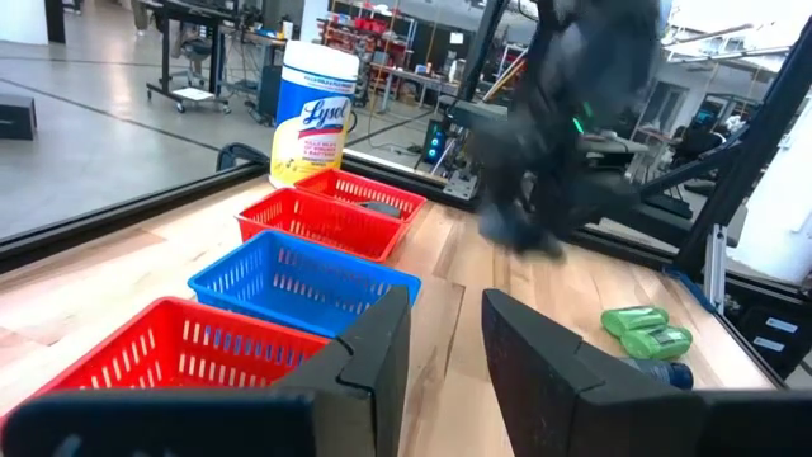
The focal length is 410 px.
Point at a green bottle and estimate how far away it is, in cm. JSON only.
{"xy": [624, 319], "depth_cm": 48.9}
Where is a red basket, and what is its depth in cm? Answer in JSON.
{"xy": [353, 189], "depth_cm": 58.7}
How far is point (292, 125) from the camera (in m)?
0.588
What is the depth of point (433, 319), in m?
0.411
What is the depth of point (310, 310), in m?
0.372
